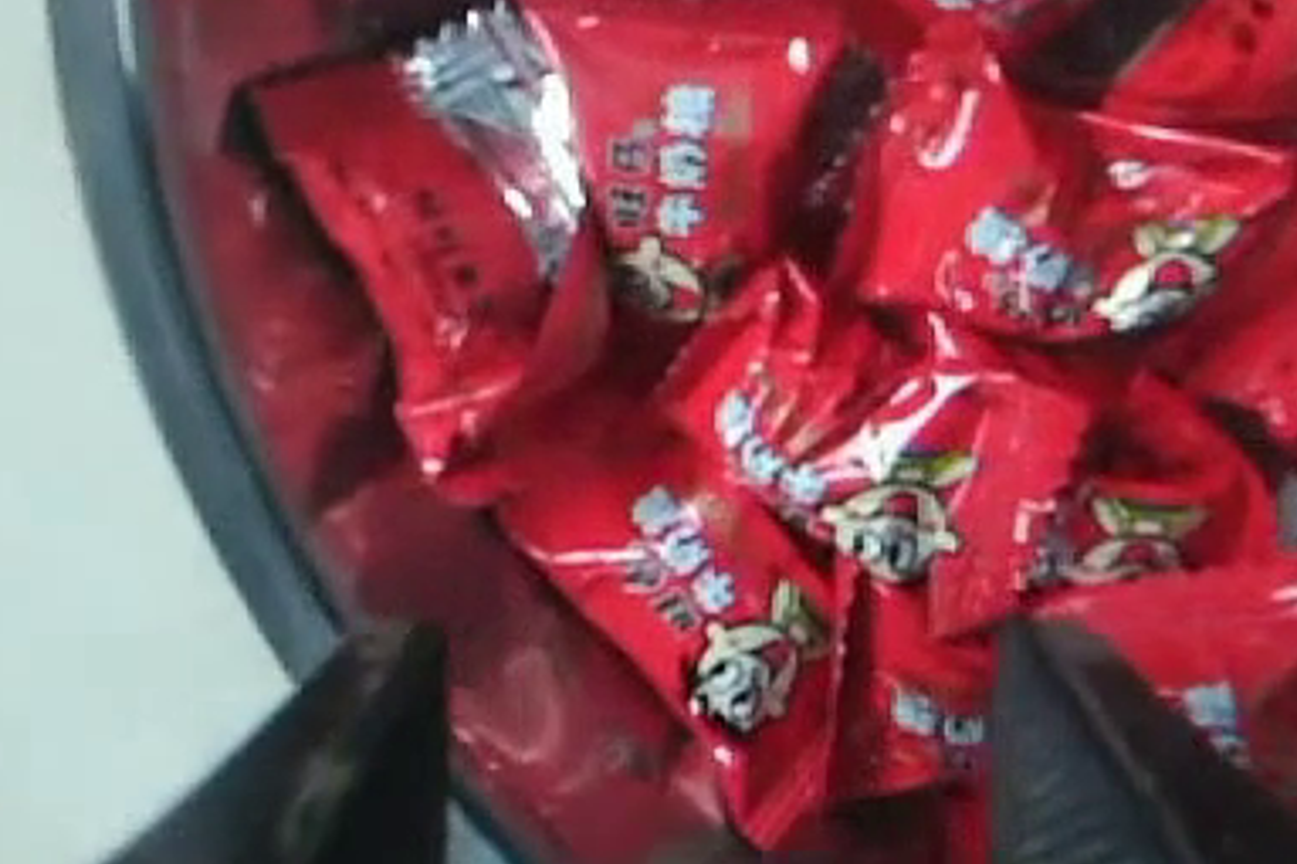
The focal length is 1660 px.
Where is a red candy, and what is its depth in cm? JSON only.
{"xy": [678, 567], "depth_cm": 16.1}
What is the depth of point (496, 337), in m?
0.15
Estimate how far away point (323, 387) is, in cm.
15.4
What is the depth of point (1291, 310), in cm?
14.8
